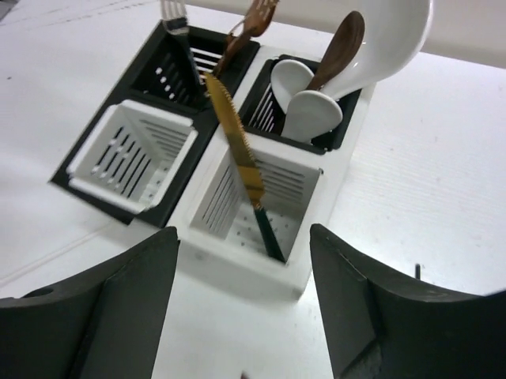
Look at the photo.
Query: Is 'go left' good advice for getting the gripper to the brown spoon near (343, 47), judging by the camera view?
Result: no
Query: Mirror this picture across its horizontal midline: is the black holder near (160, 59) now right or left of centre?
Result: left
Query: Tearing strips off a print of this image starting at its top, which of the brown spoon near (343, 47) or the white spoon near (313, 114) is torn away first?
Result: the brown spoon
Query: If the photo were flipped upside down, which of the brown spoon near (343, 47) or the white spoon near (313, 114) would end up nearer the bottom edge?
Result: the brown spoon
Query: From the camera's view, which side of the white spoon near (313, 114), left or right, is farther from the gripper?
Result: right
Query: Suppose you stand behind the camera facing the same way. Which shoulder, right or left, is the brown spoon near (343, 47) closer to?
Result: right
